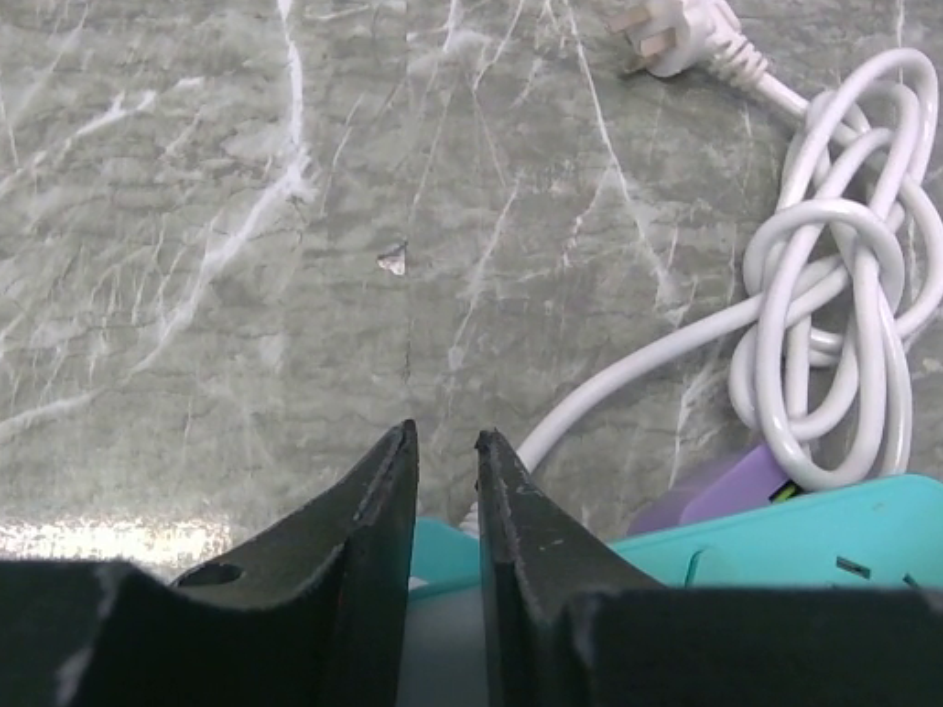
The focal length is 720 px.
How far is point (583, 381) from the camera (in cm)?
22.6
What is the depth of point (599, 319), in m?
0.24
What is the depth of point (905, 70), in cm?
27.6
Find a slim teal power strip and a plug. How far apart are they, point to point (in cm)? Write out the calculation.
Slim teal power strip: at (903, 530), depth ~ 15.0 cm
Plug: at (680, 26), depth ~ 26.2 cm
Offset across the image ~ 16.0 cm
Depth offset = 26.2 - 15.0 = 11.2 cm
Straight-line distance = sqrt(offset across the image**2 + depth offset**2) = sqrt(16.0**2 + 11.2**2) = 19.5 cm
